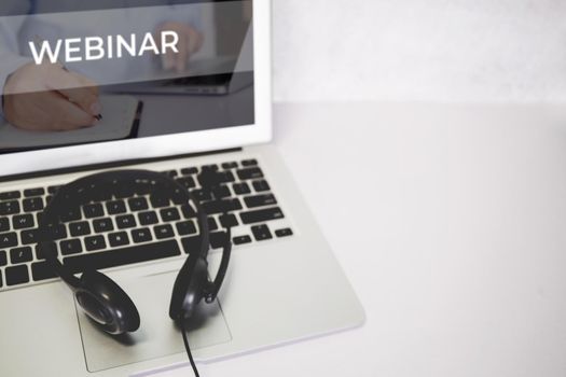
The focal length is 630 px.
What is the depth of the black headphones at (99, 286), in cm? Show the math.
Edge pixels: (38, 249), (231, 249)
Actual span ≈ 16.8 cm
Span in the image = 231 − 38 = 193 px
Distance = focal length × actual span / span in the image = 630 × 16.8 / 193 = 54.8 cm
